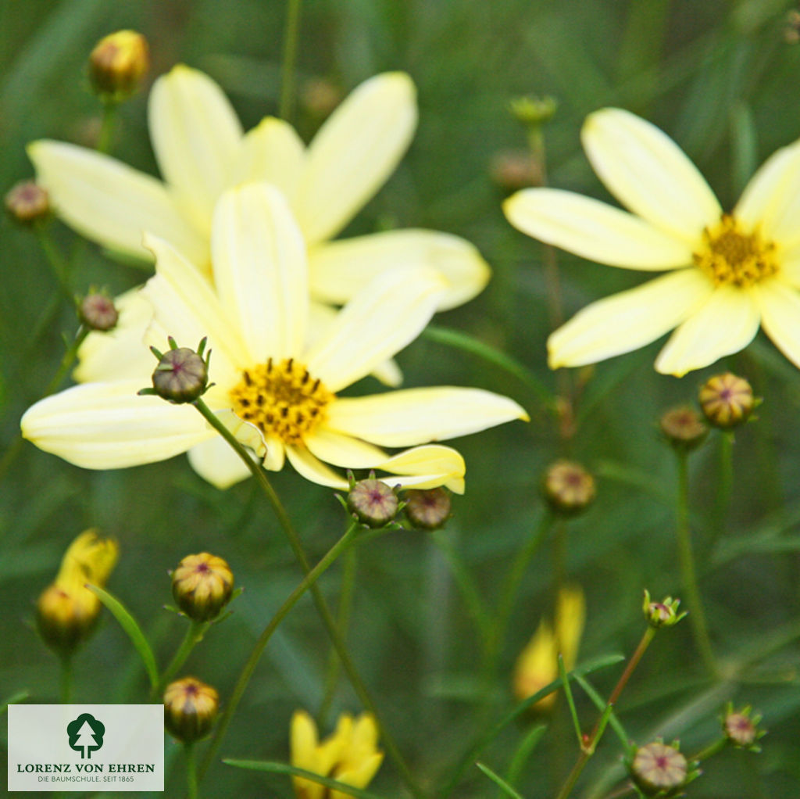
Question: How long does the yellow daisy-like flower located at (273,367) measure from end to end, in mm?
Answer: close to 42 mm

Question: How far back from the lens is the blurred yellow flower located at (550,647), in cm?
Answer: It's roughly 16 cm from the lens.

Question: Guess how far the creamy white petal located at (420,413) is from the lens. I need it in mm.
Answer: Roughly 129 mm from the viewpoint.

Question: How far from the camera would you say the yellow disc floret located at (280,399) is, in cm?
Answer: Roughly 13 cm from the viewpoint.

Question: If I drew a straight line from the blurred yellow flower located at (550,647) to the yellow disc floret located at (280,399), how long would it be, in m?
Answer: That's roughly 0.05 m.

